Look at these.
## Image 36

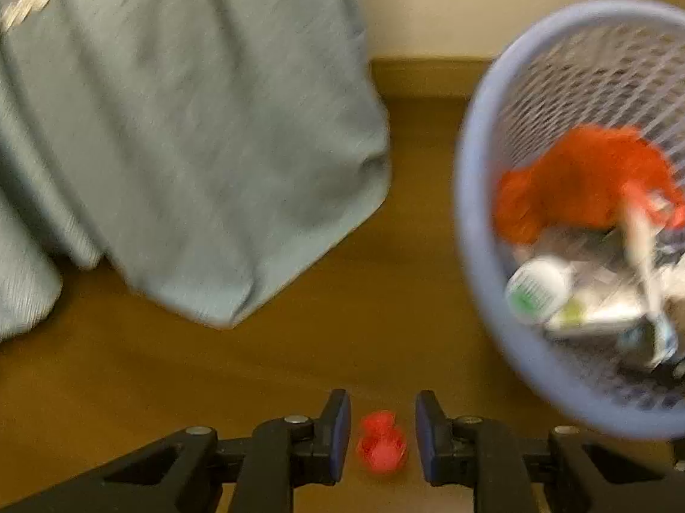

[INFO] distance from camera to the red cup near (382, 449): 30 cm
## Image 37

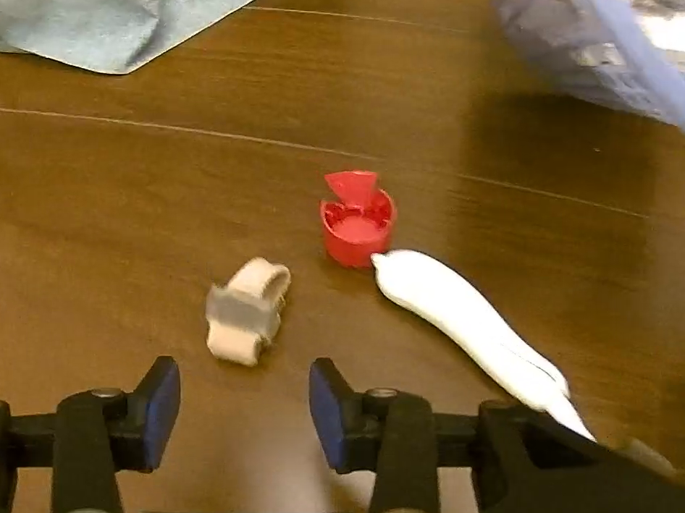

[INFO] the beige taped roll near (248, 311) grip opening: 3 cm
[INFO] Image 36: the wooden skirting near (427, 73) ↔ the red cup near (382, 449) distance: 57 cm
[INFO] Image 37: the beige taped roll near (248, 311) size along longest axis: 4 cm
